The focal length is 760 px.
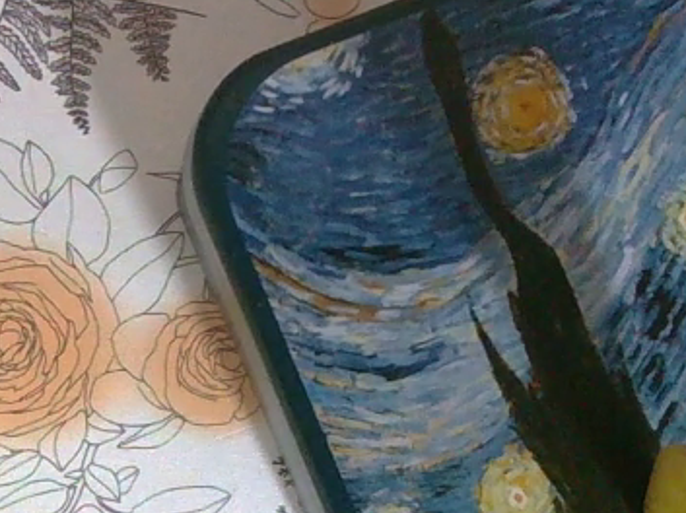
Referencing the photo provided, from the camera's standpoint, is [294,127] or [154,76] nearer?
[294,127]

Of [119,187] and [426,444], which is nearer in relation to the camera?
[426,444]

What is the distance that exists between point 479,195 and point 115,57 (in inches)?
3.47

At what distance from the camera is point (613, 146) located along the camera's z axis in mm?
106

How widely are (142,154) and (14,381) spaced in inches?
2.09

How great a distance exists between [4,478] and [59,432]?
1.4cm

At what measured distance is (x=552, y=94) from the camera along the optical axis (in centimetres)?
10.5

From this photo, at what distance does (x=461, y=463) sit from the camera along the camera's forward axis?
106mm

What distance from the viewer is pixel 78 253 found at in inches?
5.93

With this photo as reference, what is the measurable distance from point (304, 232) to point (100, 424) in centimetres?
8.2

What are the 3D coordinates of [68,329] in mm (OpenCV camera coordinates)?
(-56, 15, 150)

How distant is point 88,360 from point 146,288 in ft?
0.062

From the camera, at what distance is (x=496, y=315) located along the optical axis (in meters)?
0.104

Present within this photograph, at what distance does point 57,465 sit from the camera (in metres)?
0.151

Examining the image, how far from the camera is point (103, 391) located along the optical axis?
153 millimetres

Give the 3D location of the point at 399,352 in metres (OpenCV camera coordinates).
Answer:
(0.007, 0.013, 0.102)

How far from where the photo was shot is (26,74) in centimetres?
14.6

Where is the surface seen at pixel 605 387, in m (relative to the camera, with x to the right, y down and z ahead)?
(0.035, 0.017, 0.107)

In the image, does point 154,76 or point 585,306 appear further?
point 154,76

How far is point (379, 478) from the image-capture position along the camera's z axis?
10.5 cm

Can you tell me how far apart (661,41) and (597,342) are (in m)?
0.042
